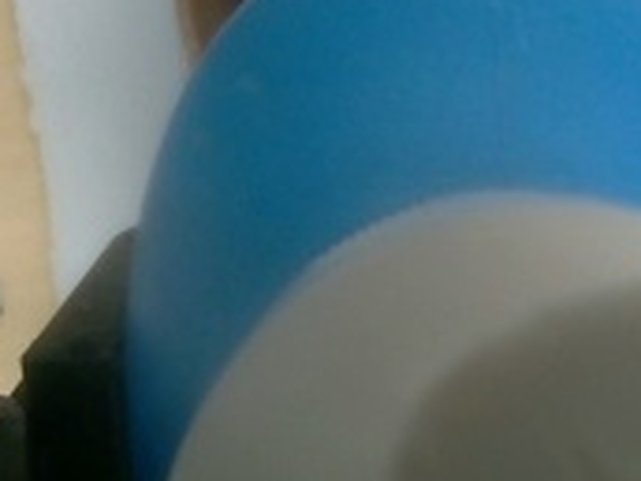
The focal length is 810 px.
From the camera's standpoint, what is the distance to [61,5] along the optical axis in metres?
0.44

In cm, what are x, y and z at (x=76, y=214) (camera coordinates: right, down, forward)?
(-13.6, -1.4, 45.5)

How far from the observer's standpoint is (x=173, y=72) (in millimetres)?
438

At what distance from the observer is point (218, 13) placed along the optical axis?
27.7 cm

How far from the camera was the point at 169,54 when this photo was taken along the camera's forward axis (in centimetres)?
43.7

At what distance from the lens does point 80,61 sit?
441 millimetres

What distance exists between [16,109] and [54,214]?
62 millimetres

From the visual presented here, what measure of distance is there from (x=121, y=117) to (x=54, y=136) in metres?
0.04

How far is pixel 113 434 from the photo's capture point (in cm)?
8.9

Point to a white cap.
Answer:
(590, 471)

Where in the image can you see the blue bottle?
(463, 117)

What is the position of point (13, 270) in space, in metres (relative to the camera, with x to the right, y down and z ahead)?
(-0.179, 0.018, 0.476)

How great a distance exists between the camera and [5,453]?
81 mm

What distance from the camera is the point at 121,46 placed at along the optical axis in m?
0.44
